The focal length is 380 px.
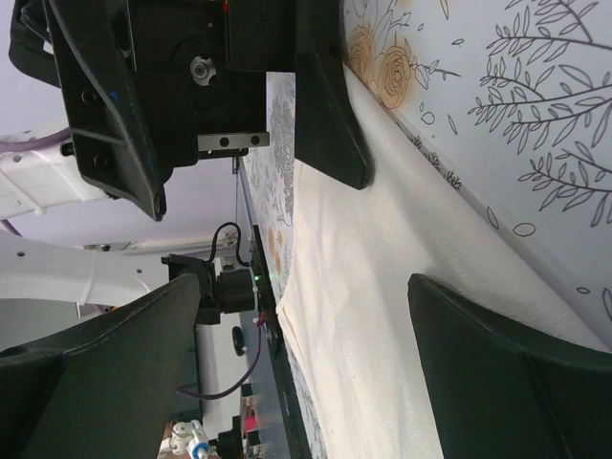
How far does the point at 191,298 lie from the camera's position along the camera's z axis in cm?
13.9

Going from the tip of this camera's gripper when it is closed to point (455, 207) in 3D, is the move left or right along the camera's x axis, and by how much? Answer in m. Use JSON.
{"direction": "right", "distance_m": 0.054}

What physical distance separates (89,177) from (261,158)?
32.6cm

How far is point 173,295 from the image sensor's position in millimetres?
120

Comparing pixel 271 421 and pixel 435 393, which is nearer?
pixel 435 393

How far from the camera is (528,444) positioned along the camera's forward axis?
7.1 centimetres

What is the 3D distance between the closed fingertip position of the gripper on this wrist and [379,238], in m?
0.06

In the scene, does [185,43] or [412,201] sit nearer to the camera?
[412,201]

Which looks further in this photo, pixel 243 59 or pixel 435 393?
pixel 243 59

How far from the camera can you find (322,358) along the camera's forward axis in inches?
11.60

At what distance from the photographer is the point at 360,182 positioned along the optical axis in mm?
179

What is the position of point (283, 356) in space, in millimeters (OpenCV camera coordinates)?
(-29, 154, 472)

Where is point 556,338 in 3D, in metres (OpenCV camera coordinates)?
(0.056, 0.024, 0.083)

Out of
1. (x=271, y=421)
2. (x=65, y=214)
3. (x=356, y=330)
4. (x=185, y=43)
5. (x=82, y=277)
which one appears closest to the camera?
(x=185, y=43)

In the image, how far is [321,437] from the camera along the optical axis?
0.33 m

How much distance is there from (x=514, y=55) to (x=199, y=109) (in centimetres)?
16.8

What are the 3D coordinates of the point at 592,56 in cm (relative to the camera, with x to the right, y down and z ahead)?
(6.5, -4.0, 8.4)

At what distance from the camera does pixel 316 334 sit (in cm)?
30.6

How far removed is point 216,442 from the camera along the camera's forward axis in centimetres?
109.5

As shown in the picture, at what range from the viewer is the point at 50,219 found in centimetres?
73.7

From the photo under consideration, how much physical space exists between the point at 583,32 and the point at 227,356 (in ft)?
8.53

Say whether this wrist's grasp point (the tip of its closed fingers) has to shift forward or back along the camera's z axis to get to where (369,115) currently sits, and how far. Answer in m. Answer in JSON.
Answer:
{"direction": "forward", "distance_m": 0.029}

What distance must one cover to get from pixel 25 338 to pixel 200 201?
2.45m

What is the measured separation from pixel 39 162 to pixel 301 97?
8.41 inches

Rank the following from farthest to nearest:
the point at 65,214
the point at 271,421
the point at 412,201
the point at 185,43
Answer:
the point at 65,214 → the point at 271,421 → the point at 185,43 → the point at 412,201

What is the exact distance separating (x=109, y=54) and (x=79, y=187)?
0.618 ft

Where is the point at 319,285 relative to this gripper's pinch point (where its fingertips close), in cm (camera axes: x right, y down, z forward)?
(1.1, 2.0, 13.4)
